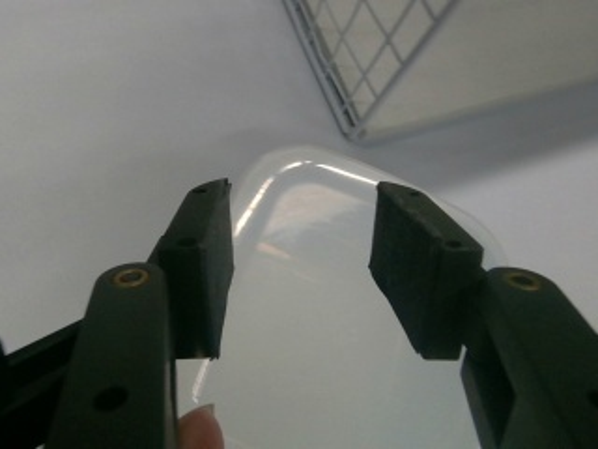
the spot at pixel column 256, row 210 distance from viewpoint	20.8 cm.
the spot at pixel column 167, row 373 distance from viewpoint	5.5 cm.
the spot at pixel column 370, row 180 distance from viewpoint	22.9 cm.
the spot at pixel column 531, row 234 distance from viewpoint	24.6 cm.
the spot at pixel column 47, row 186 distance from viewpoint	18.5 cm.
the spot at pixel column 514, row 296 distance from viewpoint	7.2 cm.
